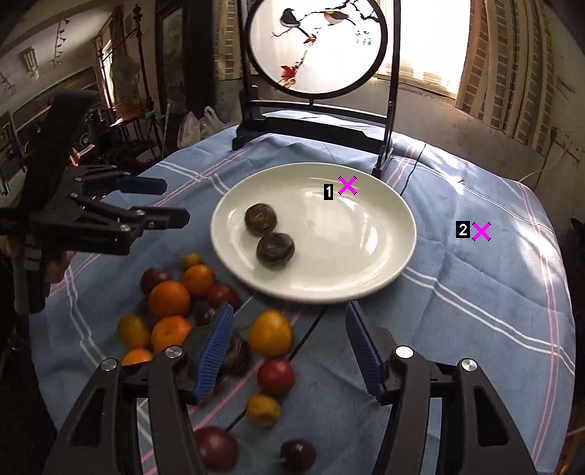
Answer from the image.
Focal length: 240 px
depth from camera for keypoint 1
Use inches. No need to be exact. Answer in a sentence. I'd say 14 in.
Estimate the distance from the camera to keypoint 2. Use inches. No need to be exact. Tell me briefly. Depth: 12 in.
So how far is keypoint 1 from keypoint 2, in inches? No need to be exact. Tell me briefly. Around 10 in, point to point.
